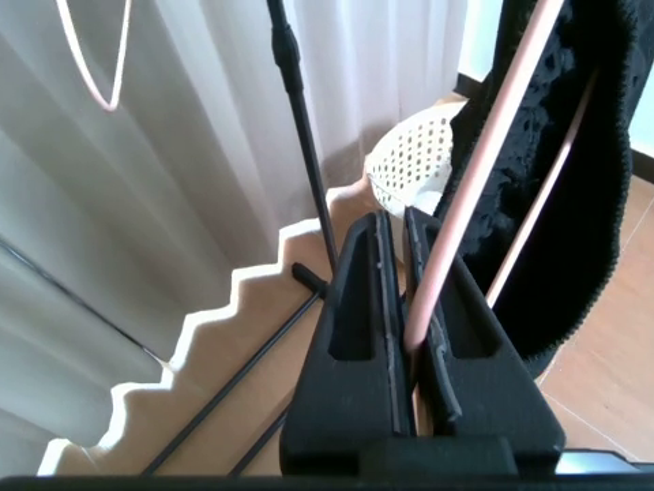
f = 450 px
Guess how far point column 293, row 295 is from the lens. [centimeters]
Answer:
136.9 centimeters.
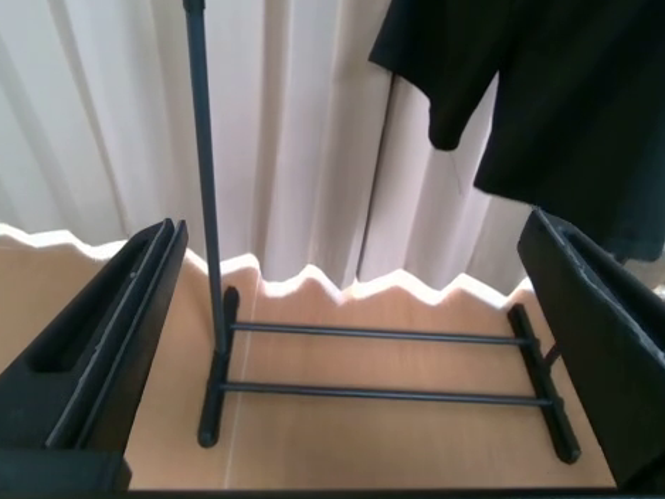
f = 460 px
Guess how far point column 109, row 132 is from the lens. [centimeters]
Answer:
104.2 centimeters.
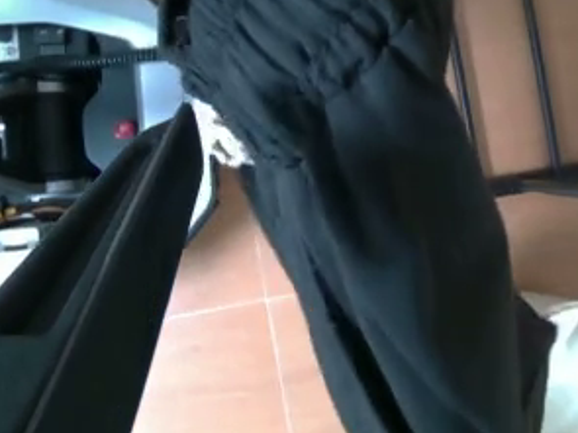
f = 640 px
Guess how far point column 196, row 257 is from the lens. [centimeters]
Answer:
129.3 centimeters.
